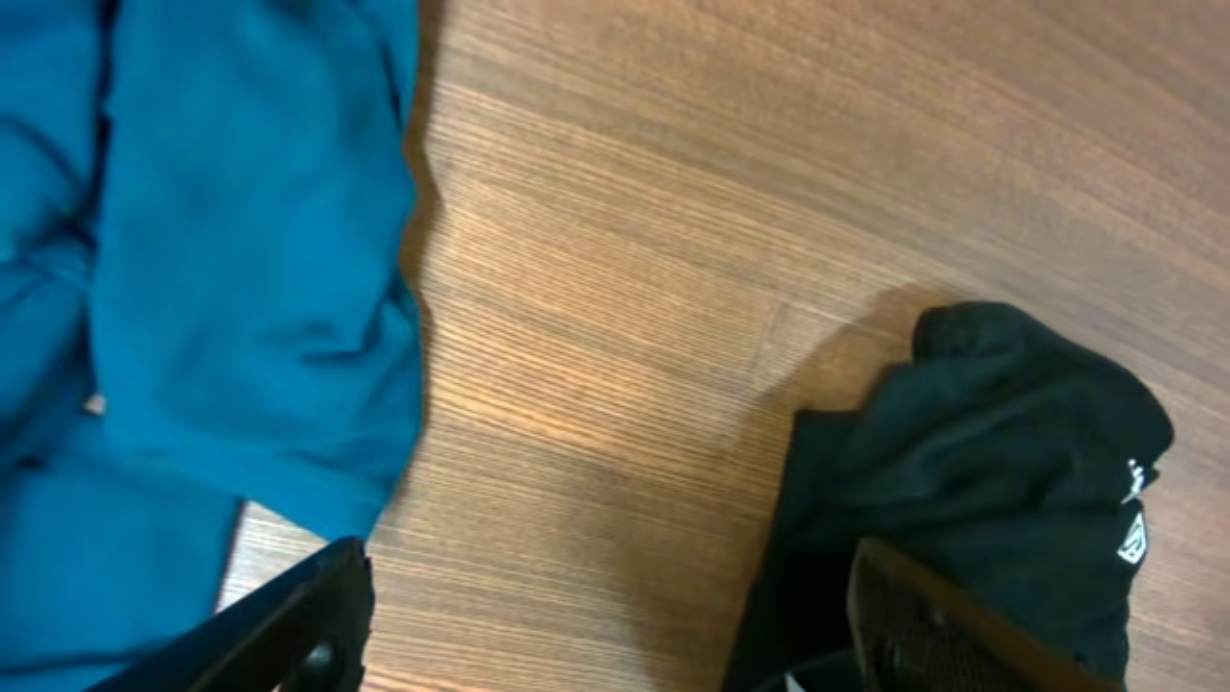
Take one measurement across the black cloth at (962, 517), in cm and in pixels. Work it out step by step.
True span ≈ 17.3 cm
Edge pixels: (782, 481), (1142, 553)
Apparent span = √((1142 - 782)² + (553 - 481)²) = 367 px
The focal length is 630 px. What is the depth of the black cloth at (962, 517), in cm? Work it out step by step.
Distance from the camera = focal length × true span / apparent span = 630 × 17.3 / 367 = 29.7 cm
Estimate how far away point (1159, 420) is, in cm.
29.8
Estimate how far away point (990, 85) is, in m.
0.315
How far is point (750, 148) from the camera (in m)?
0.291
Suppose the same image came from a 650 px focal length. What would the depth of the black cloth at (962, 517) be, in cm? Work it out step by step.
Distance from the camera = focal length × true span / apparent span = 650 × 17.3 / 367 = 30.6 cm
